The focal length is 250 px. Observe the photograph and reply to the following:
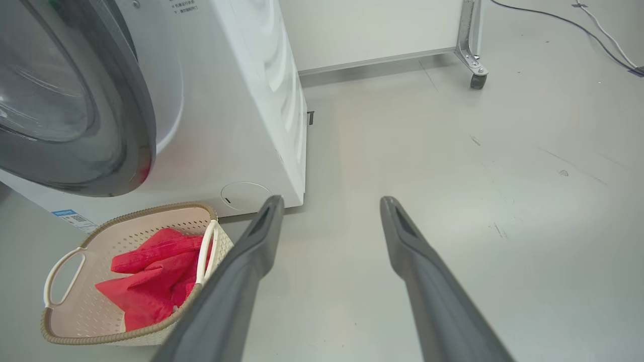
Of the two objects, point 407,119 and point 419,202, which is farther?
point 407,119

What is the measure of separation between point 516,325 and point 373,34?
868 millimetres

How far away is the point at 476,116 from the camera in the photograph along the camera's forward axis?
2.265ft

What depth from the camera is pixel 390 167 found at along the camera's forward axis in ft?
2.030

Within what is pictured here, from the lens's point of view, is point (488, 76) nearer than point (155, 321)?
No

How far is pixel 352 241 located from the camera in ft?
1.644

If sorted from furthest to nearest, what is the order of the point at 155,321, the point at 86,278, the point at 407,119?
the point at 407,119 → the point at 86,278 → the point at 155,321

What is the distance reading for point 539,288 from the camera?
0.381 metres

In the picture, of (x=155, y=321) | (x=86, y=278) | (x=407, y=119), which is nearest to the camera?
(x=155, y=321)

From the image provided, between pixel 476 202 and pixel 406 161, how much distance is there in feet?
0.601

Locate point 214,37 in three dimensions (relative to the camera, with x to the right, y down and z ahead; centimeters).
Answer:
(-12.9, -17.4, 29.4)

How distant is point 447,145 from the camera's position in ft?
2.087

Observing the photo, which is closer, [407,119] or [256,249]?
[256,249]

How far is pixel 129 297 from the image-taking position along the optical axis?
36.2 centimetres

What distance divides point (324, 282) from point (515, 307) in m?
0.309

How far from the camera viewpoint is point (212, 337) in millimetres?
53

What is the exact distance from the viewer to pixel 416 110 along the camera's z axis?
760 millimetres

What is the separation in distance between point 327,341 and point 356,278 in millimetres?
112

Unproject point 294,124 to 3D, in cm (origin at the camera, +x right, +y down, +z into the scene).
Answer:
(-6.4, -13.4, 59.1)

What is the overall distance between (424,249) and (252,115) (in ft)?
1.153

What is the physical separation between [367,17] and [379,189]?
1.963 ft

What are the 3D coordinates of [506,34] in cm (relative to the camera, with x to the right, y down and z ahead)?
(77.6, -61.2, 99.3)

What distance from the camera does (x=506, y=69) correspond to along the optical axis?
819mm
